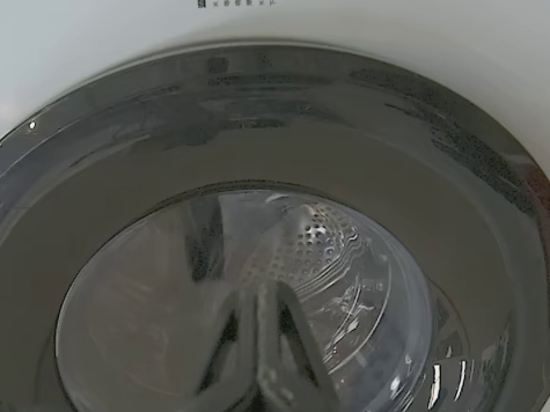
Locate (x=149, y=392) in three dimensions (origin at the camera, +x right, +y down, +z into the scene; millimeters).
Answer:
(-117, 176, 518)

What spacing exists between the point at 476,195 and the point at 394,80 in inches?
4.36

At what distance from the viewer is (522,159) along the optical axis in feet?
1.31

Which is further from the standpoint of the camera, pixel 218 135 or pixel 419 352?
pixel 419 352

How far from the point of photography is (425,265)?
44.6 cm

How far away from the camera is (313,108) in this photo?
36.4cm

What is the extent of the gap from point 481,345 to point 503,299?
50 millimetres

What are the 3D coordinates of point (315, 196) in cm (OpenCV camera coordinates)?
(2.9, -0.7, 40.5)

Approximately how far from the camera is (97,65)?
0.37m

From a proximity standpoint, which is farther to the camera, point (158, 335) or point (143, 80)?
point (158, 335)

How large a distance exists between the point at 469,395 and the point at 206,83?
35.8 cm

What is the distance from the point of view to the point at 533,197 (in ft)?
1.36

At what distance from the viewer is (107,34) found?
1.191 feet

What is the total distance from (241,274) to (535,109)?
0.27 meters

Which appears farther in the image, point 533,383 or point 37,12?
point 533,383

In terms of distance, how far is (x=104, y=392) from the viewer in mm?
487

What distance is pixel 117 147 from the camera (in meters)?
0.36

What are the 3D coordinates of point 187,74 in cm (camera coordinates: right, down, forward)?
(-5.2, -7.8, 34.4)

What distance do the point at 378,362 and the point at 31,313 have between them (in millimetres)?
314

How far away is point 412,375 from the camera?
51.9cm

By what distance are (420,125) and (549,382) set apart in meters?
0.28
